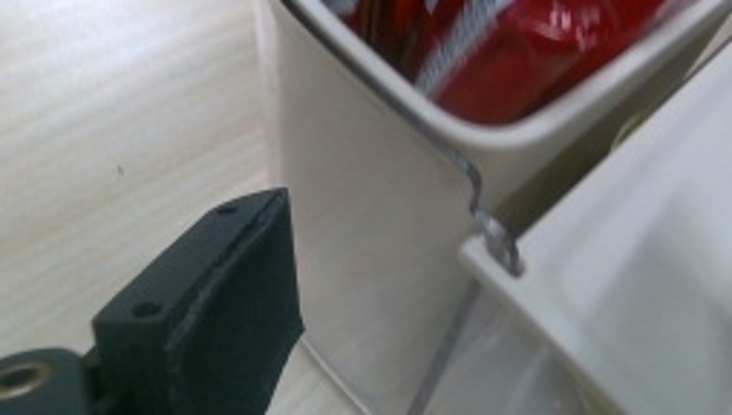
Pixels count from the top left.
sensor-to-point [540, 61] distance - 93 millimetres
sensor-to-point [390, 183] distance - 106 millimetres
sensor-to-point [390, 255] distance - 121 millimetres
sensor-to-point [612, 85] distance - 98 millimetres
sensor-to-point [586, 122] distance - 102 millimetres
sensor-to-point [520, 364] distance - 140 millimetres
point [128, 223] camera distance - 229 millimetres
